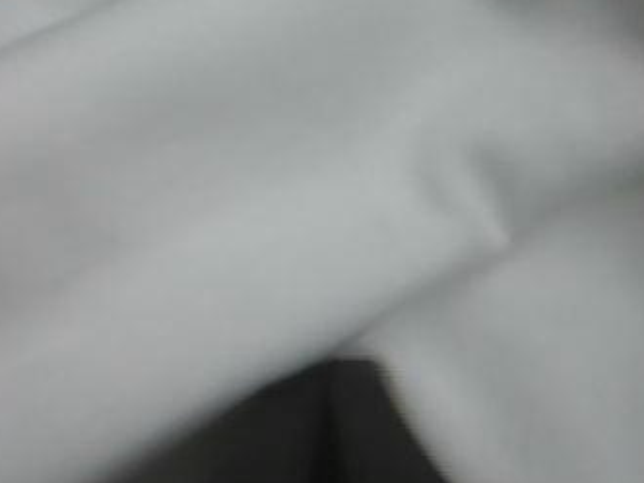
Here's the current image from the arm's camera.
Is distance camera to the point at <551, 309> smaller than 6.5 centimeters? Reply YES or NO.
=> NO
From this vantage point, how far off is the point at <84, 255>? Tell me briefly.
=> Close to 11.0 centimeters.
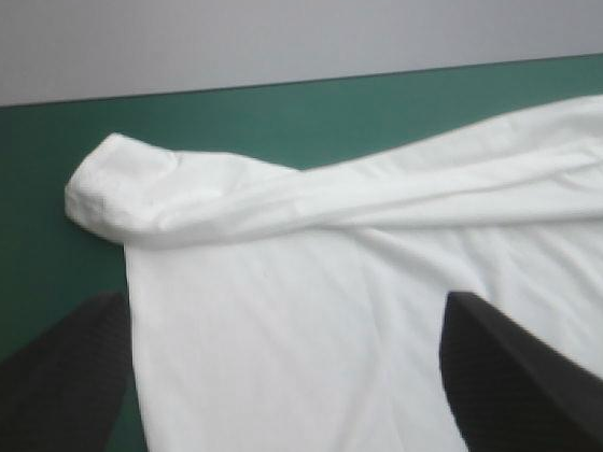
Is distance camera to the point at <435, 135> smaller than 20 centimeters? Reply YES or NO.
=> NO
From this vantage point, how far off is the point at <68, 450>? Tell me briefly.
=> Close to 9.2 centimeters.
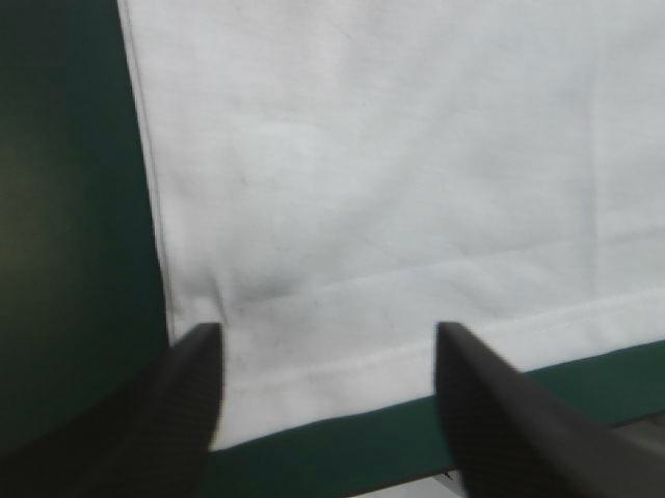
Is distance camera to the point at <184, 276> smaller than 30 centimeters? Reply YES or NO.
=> YES
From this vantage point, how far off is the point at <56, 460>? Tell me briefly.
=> Close to 6.6 centimeters.
